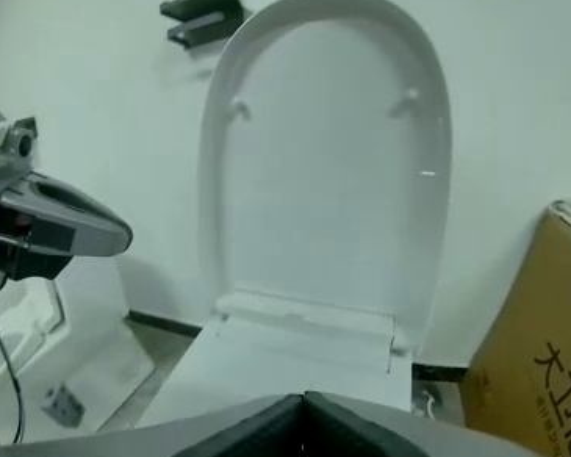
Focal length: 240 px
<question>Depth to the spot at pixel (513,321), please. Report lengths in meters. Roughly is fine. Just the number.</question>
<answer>0.42</answer>
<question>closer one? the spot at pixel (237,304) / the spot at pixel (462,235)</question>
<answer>spot at pixel (237,304)</answer>
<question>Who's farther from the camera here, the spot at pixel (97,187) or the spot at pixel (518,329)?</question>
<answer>spot at pixel (97,187)</answer>
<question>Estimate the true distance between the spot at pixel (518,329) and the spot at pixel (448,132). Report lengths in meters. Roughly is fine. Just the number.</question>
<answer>0.54</answer>
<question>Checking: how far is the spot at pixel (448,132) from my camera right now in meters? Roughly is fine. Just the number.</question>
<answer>0.25</answer>
